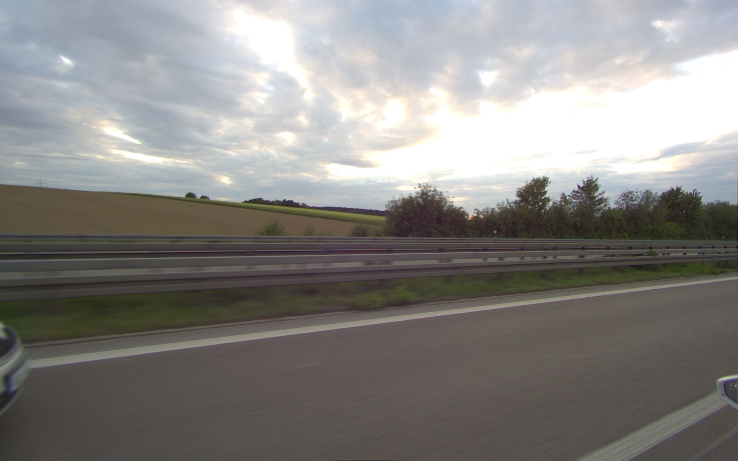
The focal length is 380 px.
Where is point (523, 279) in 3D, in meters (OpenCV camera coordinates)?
(4.34, 1.27, 10.85)

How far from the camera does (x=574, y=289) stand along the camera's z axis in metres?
10.00

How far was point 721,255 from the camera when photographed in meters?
18.5

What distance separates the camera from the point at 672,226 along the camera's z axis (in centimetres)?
5921

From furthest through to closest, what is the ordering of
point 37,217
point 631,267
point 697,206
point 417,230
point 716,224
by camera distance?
point 716,224, point 697,206, point 37,217, point 417,230, point 631,267

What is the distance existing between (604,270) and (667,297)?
4686mm

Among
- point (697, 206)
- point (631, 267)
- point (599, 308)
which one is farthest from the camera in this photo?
point (697, 206)

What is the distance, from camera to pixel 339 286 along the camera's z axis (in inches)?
326

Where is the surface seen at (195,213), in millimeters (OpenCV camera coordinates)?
(-35519, -3738, 76135)

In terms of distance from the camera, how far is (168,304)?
6.44 meters

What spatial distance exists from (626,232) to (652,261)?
43974 millimetres

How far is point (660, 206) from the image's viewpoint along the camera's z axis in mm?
64372

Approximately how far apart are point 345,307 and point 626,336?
14.5ft

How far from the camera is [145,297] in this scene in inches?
258

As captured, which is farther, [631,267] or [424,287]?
[631,267]

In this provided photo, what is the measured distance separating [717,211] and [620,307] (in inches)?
3263

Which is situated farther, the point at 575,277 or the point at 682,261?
the point at 682,261

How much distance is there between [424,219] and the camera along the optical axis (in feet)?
111

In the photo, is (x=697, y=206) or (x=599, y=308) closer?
(x=599, y=308)

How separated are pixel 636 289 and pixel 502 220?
29.5m

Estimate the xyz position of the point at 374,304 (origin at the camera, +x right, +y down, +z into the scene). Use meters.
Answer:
(0.06, 1.31, 7.21)

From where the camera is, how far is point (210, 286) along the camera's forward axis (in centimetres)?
652

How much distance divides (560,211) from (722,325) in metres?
41.4
